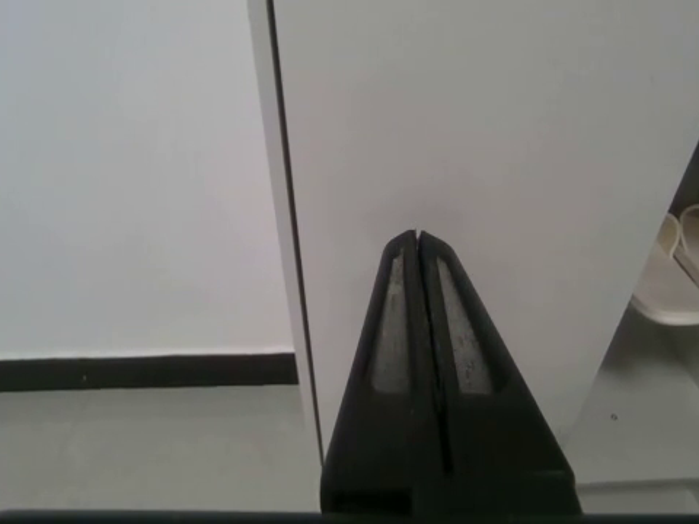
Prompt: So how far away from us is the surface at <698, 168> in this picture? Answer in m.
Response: About 0.538 meters

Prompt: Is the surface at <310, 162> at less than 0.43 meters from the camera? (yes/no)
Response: Yes

